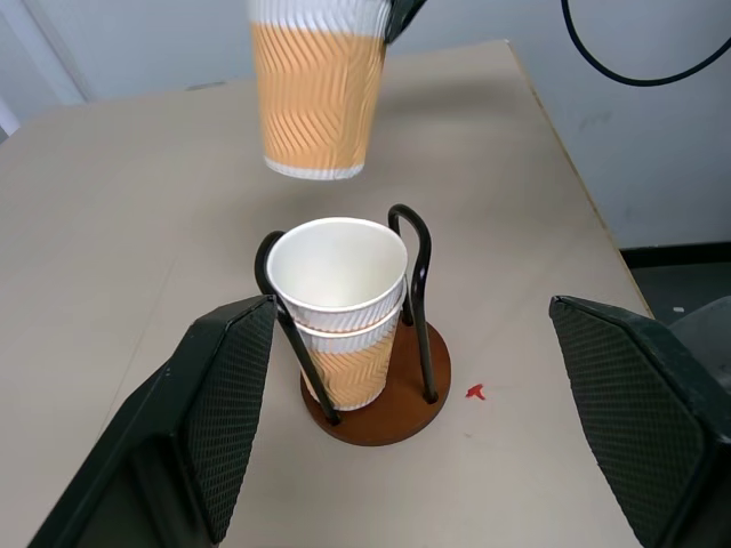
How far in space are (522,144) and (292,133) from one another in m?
0.323

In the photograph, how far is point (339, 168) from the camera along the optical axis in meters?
0.235

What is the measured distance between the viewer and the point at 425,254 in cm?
22.0

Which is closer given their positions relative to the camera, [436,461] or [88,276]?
[436,461]

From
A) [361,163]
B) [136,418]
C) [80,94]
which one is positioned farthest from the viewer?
[80,94]

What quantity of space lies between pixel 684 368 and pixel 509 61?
0.621 meters

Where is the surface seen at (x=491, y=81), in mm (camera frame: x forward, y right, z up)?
(564, 160, 246)

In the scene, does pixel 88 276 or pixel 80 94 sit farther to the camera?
pixel 80 94

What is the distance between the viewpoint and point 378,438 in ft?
0.908

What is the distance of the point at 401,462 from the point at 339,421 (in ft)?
0.149

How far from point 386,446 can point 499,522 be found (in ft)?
0.250

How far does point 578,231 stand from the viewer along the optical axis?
377 millimetres

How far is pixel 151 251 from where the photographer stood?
0.447 metres

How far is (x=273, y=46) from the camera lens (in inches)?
8.04

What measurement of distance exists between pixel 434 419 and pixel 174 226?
0.336 metres

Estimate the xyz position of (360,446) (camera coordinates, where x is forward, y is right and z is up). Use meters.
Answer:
(0.283, -0.003, -0.109)

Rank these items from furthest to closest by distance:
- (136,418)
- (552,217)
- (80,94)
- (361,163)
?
(80,94), (552,217), (361,163), (136,418)

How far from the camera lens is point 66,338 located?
386mm

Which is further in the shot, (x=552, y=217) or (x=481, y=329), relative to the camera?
(x=552, y=217)

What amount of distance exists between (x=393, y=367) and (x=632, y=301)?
181 millimetres

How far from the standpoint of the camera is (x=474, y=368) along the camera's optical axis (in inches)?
12.09

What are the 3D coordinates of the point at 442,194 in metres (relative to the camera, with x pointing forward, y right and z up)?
(0.433, 0.074, 0.078)

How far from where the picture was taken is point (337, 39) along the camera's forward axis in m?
0.197
